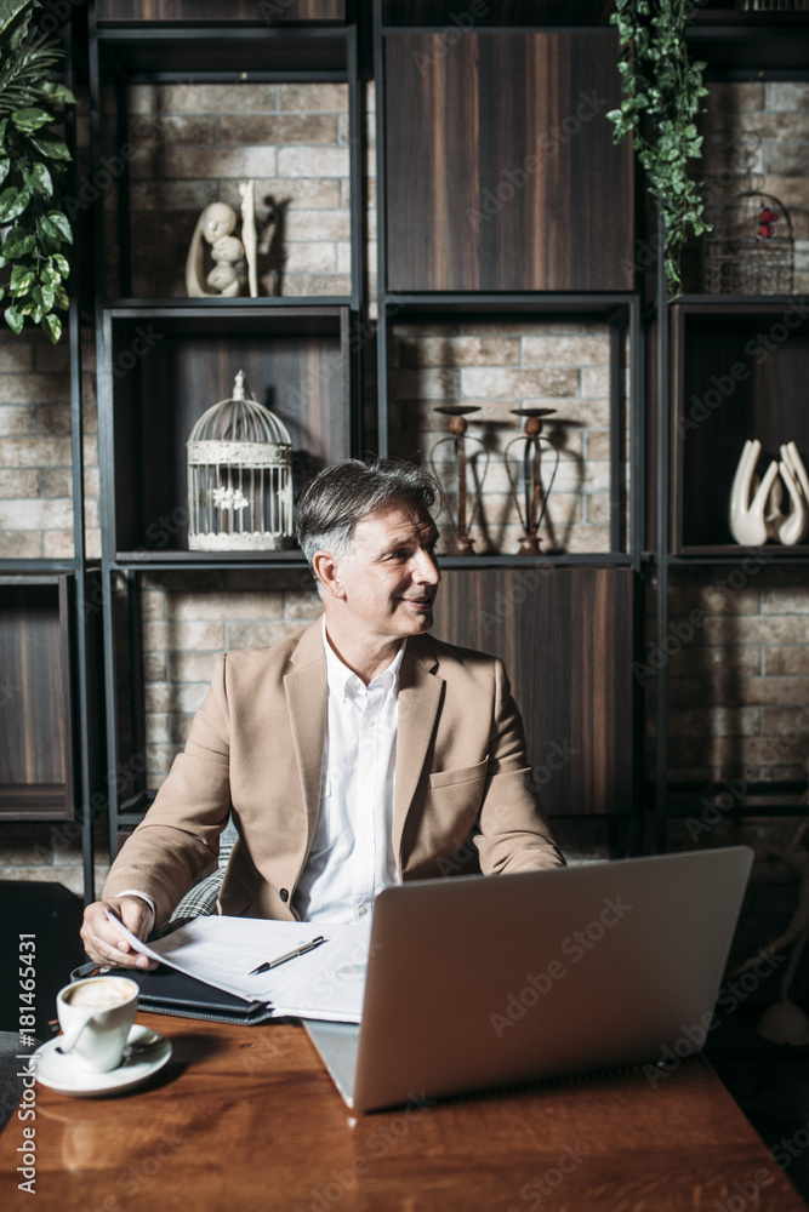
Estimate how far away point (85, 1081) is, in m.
0.886
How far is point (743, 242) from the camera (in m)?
2.600
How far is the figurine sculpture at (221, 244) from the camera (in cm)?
245.1
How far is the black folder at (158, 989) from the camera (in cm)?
103.0
